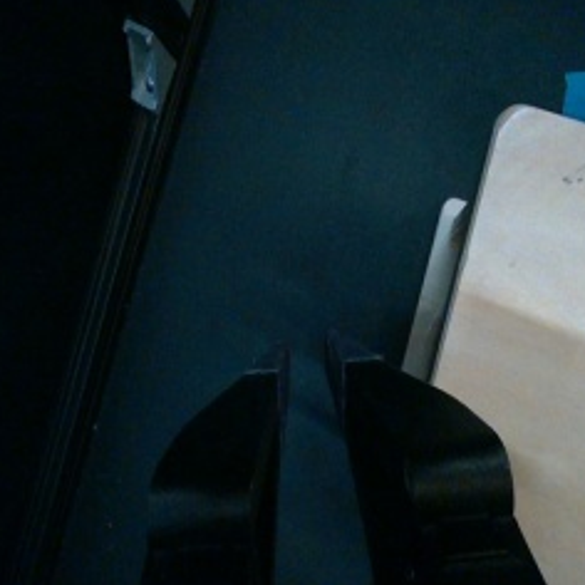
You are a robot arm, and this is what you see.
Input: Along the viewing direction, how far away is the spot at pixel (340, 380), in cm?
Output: 12.2
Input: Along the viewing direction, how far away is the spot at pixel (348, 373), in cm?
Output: 11.3
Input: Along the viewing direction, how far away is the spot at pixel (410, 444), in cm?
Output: 7.5
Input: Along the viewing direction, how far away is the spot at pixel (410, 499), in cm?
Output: 7.2
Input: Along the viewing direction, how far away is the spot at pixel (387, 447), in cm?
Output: 8.2
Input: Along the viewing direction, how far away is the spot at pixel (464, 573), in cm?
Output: 6.4
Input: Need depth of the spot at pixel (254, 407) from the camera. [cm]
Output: 9.5
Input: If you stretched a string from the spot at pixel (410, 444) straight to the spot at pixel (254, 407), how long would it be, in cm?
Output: 3.8
